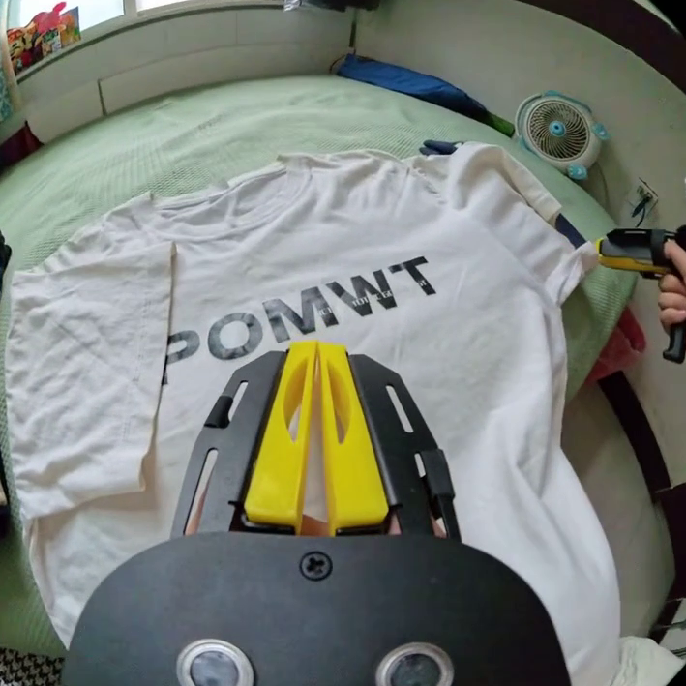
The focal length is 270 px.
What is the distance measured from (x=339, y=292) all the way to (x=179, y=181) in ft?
1.003

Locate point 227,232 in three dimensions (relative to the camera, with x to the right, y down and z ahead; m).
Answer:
(-0.118, -0.117, 0.255)

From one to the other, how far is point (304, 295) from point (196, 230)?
15.2 centimetres

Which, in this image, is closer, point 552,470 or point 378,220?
point 552,470

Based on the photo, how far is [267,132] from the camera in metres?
0.410

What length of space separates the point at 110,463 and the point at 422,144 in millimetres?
649

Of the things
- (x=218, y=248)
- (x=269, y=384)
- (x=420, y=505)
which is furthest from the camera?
(x=218, y=248)

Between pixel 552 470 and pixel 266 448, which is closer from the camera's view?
pixel 266 448

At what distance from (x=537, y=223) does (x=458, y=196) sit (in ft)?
0.353

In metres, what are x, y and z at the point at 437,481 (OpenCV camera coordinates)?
(0.028, 0.040, 0.071)

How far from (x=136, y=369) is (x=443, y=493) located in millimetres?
222

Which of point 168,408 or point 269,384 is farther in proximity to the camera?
point 168,408

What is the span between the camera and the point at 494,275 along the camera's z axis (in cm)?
25.9

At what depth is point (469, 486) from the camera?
0.529ft

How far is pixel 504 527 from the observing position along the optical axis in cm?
14.5

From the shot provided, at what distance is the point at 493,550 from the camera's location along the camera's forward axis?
0.138 meters

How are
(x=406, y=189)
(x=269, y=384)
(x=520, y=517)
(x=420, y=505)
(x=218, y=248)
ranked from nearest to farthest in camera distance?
1. (x=420, y=505)
2. (x=269, y=384)
3. (x=520, y=517)
4. (x=218, y=248)
5. (x=406, y=189)

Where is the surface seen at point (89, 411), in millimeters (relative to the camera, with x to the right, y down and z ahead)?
(-194, 50, 147)

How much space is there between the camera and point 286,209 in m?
0.280

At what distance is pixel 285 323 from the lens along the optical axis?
0.211 metres

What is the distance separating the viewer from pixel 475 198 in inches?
11.96

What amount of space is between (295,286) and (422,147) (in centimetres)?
40.1

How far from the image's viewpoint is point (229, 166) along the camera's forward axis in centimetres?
32.8
